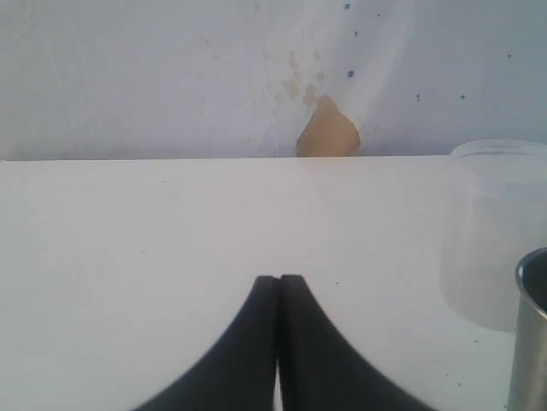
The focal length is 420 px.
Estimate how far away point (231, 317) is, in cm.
38.3
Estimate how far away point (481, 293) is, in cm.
35.5
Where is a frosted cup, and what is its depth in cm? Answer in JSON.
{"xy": [495, 231], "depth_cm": 32.7}
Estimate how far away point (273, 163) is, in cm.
71.6
